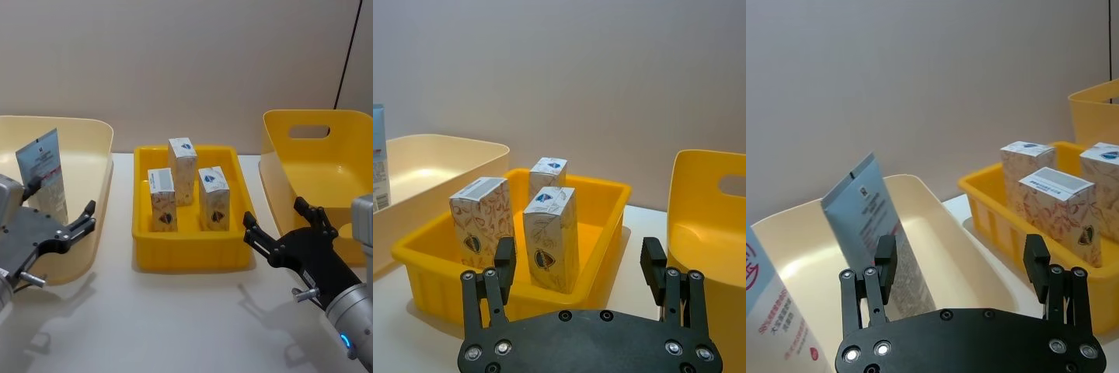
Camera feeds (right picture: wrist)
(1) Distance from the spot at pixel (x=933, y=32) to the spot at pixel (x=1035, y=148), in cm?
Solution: 22.6 centimetres.
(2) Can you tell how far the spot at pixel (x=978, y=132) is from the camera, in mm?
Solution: 514 millimetres.
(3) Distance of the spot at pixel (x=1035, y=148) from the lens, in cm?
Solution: 35.8 centimetres.
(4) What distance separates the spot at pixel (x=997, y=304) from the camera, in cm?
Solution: 24.7 centimetres.
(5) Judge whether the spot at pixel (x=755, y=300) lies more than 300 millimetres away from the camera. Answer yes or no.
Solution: No.
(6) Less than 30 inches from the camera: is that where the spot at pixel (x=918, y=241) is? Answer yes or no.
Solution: Yes.
